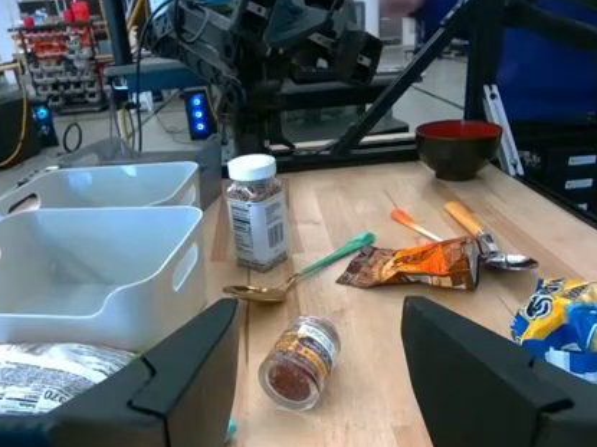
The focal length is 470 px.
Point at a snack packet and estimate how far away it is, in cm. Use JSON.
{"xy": [438, 263], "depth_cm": 39.4}
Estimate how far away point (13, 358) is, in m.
0.276
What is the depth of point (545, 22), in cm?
69.8
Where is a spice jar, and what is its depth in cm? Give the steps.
Location: (299, 361)
Opposite edges: (279, 403), (321, 318)
Size in pixels = √((321 - 279)² + (403 - 318)²) = 95 px
True size ≈ 6.1 cm
Depth = focal length · true size / size in pixels = 470 · 6.1 / 95 = 30.2 cm
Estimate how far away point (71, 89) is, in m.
4.385
